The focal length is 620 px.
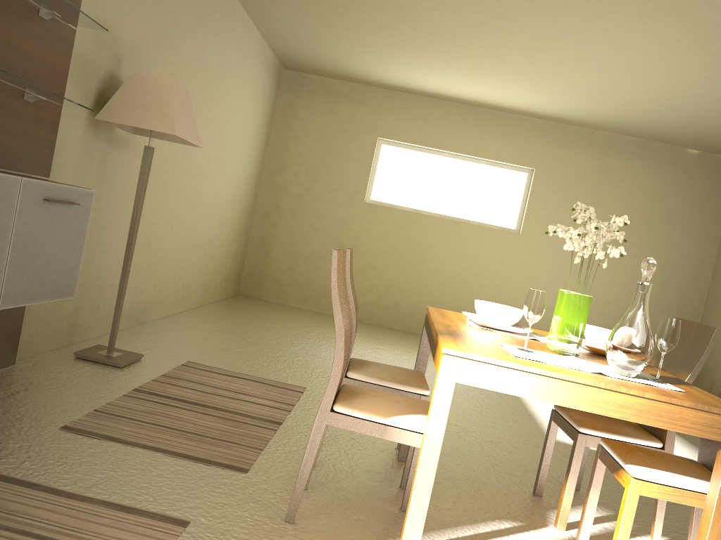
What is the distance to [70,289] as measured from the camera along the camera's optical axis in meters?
3.15

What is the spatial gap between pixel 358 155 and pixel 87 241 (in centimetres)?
456

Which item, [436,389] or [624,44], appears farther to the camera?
[624,44]

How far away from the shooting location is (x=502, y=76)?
6426 millimetres

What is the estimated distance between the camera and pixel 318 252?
810cm

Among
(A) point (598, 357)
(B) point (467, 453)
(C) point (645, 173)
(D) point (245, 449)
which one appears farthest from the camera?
(C) point (645, 173)

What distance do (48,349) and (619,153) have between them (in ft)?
22.2

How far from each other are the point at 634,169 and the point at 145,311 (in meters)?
6.03

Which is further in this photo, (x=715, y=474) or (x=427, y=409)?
(x=427, y=409)

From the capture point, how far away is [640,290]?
2.19 metres

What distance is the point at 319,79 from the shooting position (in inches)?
316

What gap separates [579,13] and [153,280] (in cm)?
391

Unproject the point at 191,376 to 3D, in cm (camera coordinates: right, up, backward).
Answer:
(-106, -67, -393)

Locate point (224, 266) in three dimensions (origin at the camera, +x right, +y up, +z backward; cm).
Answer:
(-158, 4, -726)

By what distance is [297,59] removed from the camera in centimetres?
743

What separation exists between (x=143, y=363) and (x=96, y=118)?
60.6 inches

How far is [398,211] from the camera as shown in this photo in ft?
26.3

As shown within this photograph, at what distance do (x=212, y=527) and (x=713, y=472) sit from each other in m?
1.67

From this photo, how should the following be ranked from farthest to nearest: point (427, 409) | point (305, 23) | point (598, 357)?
point (305, 23) > point (598, 357) > point (427, 409)

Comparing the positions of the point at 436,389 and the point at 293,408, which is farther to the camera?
the point at 293,408

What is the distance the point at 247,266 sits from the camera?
26.8 feet

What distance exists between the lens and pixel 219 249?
6896mm

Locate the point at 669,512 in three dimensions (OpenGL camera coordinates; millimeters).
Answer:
(1625, -1276, -3285)
